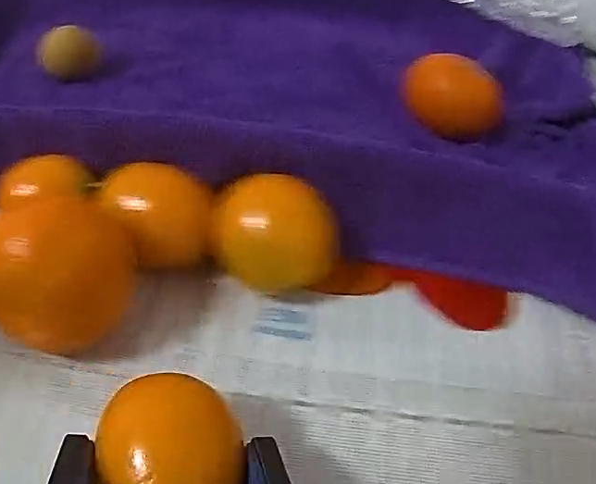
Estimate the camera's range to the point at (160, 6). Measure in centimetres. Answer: ~32.4 centimetres
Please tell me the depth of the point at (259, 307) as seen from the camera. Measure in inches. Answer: ~6.7 inches
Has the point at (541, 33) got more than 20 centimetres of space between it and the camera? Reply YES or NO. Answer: YES
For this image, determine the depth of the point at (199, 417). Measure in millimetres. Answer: ~101 millimetres
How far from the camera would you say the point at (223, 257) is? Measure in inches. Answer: ~6.4 inches
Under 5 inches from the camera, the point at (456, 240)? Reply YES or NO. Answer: NO
